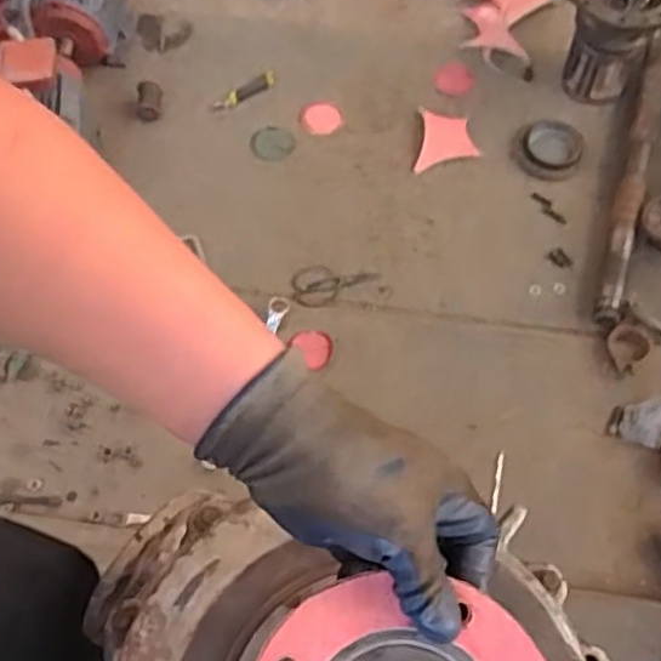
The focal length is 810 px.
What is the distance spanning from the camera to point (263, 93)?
1.904m

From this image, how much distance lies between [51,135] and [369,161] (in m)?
1.475

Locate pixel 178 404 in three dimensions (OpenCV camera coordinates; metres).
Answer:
(-0.074, 0.037, 0.397)

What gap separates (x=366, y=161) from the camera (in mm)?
1818

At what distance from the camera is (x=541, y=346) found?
1.607 metres

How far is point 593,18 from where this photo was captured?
170.5 cm

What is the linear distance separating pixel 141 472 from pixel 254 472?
115.2cm

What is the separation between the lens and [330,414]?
0.383 metres

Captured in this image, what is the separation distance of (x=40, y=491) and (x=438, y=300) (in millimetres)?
857

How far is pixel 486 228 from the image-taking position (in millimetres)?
1748

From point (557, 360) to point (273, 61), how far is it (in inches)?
37.90

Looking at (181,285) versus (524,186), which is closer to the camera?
(181,285)

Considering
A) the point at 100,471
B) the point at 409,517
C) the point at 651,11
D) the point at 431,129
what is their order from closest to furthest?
the point at 409,517 → the point at 100,471 → the point at 651,11 → the point at 431,129

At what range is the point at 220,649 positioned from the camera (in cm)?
63.5

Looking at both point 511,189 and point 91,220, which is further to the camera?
point 511,189

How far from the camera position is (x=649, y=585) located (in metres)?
1.361

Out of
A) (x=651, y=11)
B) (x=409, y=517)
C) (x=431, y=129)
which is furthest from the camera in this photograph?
(x=431, y=129)

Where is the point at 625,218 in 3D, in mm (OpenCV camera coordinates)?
(617, -229, 1702)

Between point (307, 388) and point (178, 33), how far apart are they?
1.783 m

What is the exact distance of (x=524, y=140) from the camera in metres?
1.832

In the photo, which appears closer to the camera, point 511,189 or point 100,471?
point 100,471

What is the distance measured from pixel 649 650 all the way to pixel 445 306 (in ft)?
2.499

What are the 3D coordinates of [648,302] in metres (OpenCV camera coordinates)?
(0.639, -0.053, 1.611)
